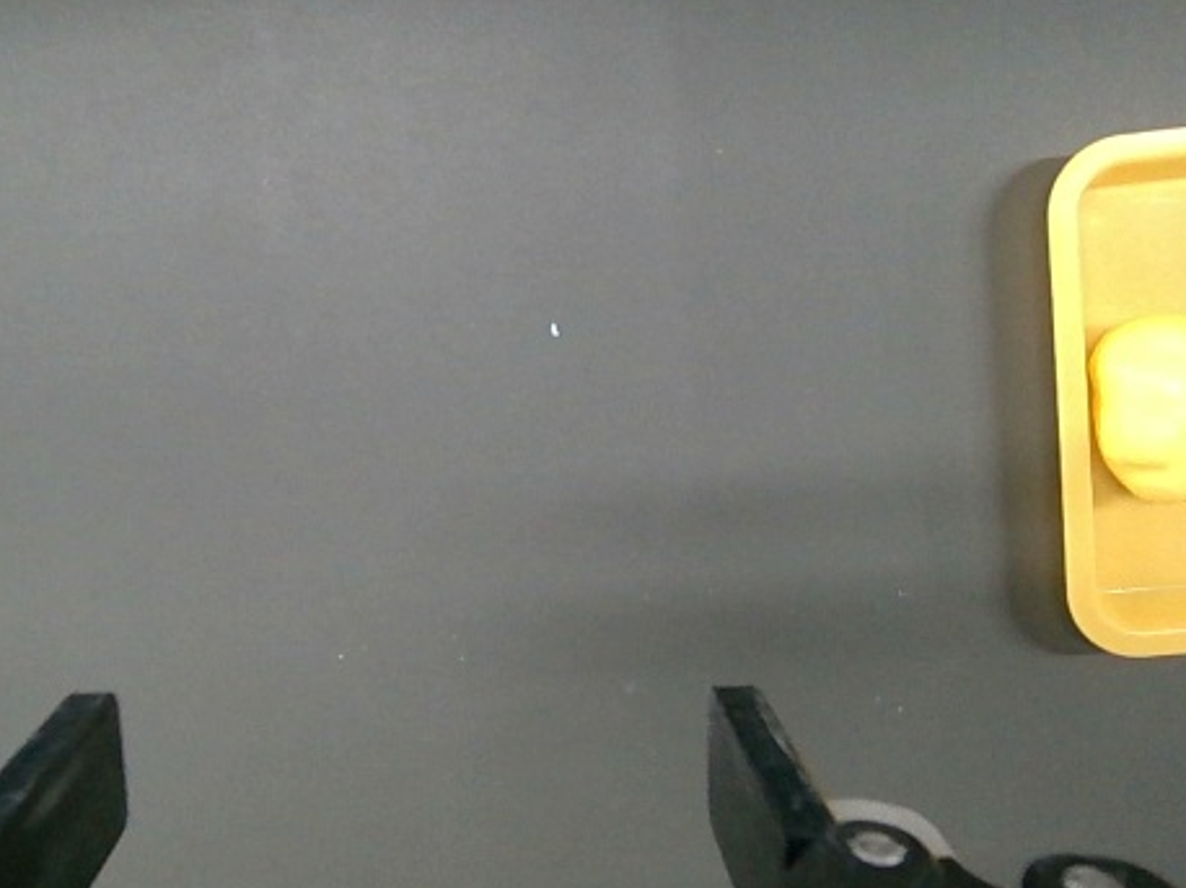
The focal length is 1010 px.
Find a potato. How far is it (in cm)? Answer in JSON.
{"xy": [1166, 405], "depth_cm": 47.9}
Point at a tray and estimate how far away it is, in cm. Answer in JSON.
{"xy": [1065, 392], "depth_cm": 49.8}
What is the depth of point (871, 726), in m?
0.54
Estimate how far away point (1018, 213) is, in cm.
51.4
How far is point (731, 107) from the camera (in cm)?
51.5
